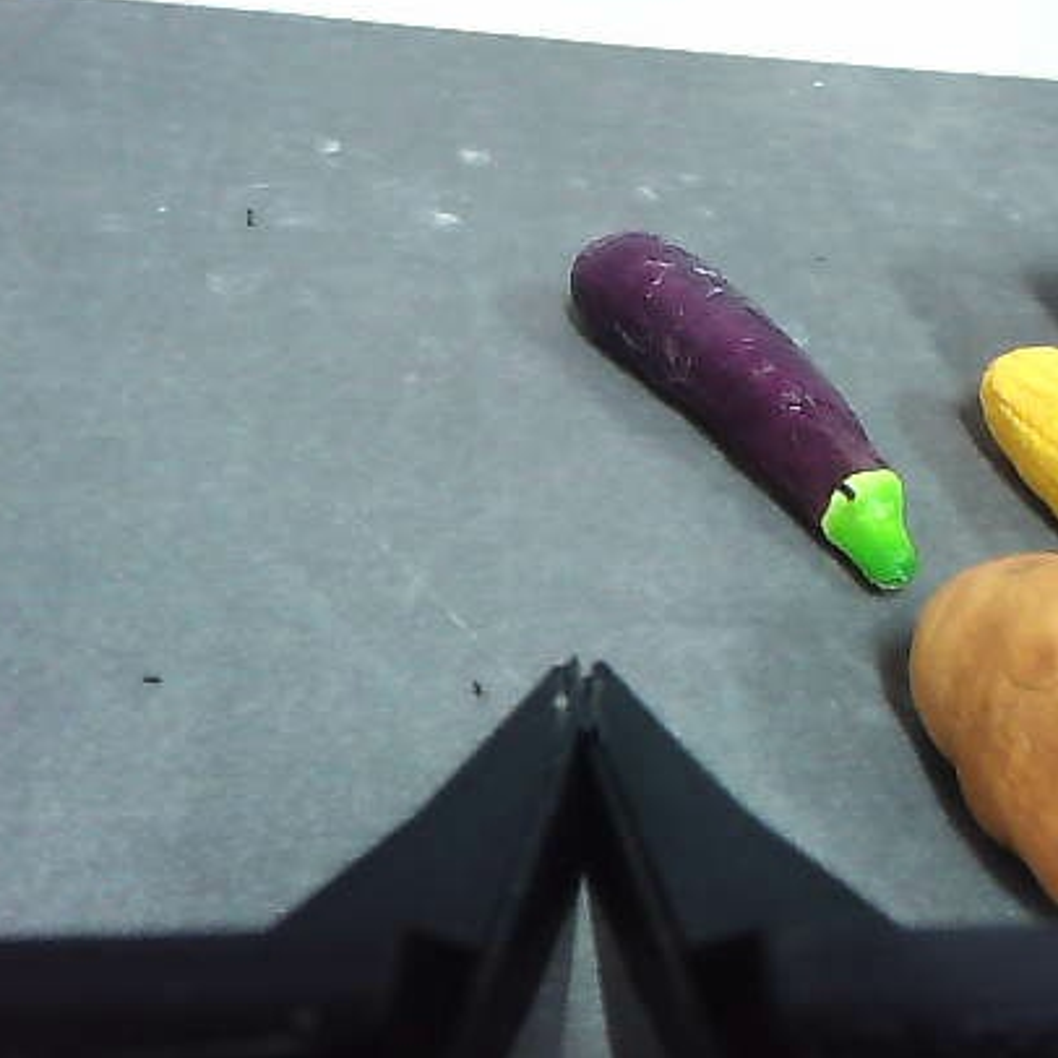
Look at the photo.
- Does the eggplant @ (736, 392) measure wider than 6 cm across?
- No
